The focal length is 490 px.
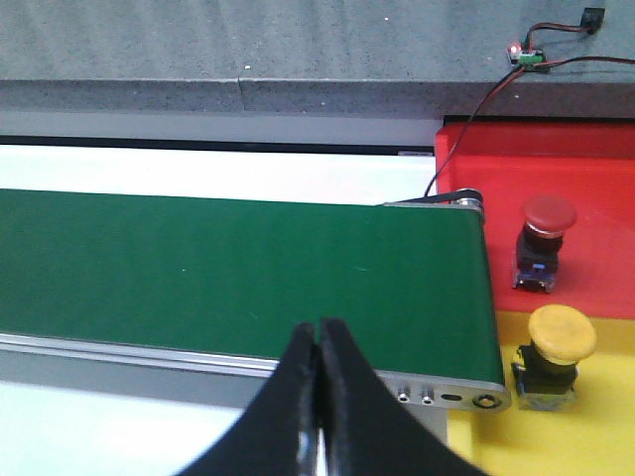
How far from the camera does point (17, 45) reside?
64.7cm

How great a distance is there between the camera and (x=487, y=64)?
504mm

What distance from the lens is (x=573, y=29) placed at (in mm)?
537

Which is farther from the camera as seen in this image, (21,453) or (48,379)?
(48,379)

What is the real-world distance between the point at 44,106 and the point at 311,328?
602 millimetres

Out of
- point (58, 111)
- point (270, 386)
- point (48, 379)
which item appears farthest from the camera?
point (58, 111)

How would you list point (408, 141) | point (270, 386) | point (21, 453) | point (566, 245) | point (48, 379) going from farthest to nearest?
point (408, 141)
point (566, 245)
point (48, 379)
point (21, 453)
point (270, 386)

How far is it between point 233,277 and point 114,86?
12.67 inches

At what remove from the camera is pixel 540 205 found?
1.236 feet

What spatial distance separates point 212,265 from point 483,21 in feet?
1.475

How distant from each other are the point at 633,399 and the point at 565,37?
15.15 inches

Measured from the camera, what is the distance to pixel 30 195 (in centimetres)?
44.7

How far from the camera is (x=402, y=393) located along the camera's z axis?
29.5 cm

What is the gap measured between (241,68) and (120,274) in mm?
279

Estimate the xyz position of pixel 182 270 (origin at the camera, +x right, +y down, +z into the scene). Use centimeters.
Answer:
(-9.9, 3.2, 36.5)

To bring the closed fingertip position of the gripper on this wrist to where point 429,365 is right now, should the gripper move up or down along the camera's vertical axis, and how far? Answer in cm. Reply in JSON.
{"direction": "down", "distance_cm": 5.1}

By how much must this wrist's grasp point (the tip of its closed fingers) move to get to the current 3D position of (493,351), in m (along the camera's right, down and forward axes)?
(0.106, 0.044, 0.183)

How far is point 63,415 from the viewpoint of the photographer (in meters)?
0.365

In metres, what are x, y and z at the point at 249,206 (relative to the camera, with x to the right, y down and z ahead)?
(-0.055, -0.017, 0.412)

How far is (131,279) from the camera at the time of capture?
1.187 feet

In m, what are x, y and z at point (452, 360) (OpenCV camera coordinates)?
(0.083, 0.080, 0.295)

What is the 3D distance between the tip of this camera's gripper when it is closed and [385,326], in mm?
208

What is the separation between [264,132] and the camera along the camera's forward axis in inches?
22.88

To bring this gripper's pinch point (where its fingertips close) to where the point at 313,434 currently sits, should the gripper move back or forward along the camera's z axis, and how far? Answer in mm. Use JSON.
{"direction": "back", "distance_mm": 40}

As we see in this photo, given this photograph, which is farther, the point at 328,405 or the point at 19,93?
the point at 19,93

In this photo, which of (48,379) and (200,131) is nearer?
(48,379)

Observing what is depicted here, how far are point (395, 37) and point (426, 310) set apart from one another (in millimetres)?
375
